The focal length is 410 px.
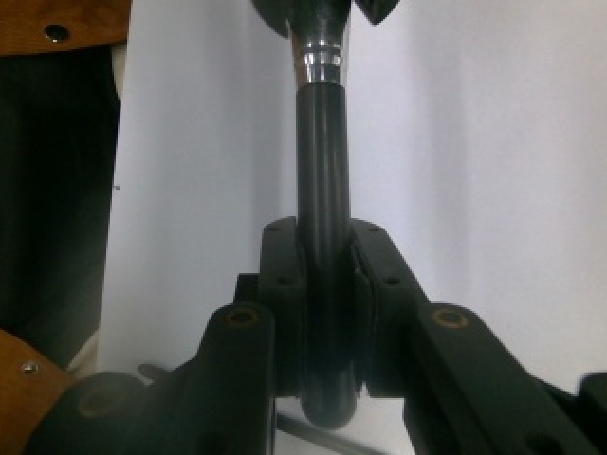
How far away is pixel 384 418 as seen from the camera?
179 mm

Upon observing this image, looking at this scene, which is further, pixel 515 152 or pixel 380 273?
pixel 515 152

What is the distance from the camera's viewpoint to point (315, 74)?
3.69 inches

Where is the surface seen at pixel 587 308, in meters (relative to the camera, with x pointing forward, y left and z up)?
(0.177, -0.118, -0.034)

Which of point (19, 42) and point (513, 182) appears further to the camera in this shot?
point (19, 42)

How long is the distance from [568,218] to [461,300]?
0.056 metres

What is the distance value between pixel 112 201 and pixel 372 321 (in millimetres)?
151

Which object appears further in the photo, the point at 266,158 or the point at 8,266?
the point at 8,266

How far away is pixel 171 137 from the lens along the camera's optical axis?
0.189m

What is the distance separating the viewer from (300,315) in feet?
0.258

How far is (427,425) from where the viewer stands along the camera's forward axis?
65 millimetres

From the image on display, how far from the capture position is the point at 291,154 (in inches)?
7.32

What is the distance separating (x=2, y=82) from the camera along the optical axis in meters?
0.231

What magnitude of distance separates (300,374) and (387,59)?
154mm

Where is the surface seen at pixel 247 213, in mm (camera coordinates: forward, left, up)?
(186, 26, 6)

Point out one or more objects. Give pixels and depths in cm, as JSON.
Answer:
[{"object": "makeup brush", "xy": [323, 190], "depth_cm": 9.6}]

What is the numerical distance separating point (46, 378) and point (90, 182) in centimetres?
12.1

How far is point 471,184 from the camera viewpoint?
0.182m
